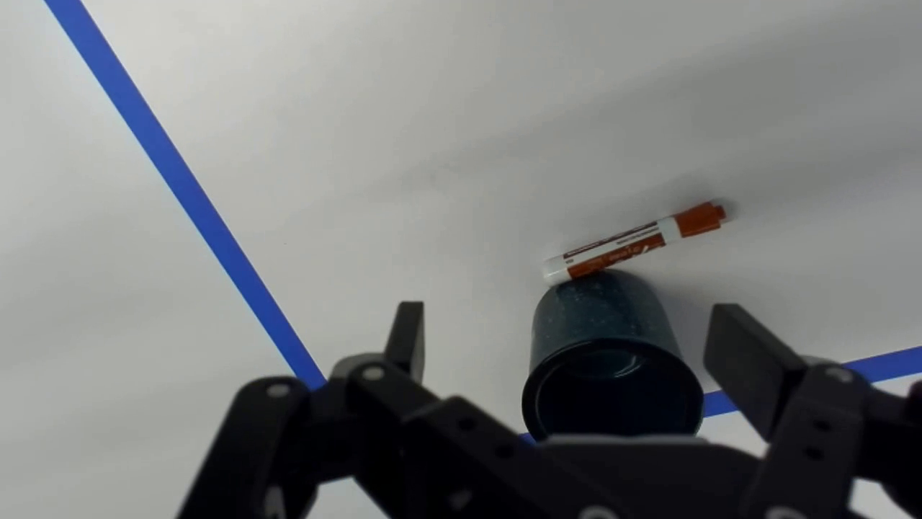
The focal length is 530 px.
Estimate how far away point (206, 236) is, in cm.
39.5
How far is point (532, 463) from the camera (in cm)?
8.1
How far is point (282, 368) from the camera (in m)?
0.447
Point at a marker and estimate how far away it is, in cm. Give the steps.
Pixel: (622, 248)
Endpoints: (543, 274), (726, 210)
Size in pixels = √((726 − 543)² + (274 − 210)²) = 194 px
Real size ≈ 12.1 cm
Distance = focal length × real size / size in pixels = 530 × 12.1 / 194 = 33.1 cm
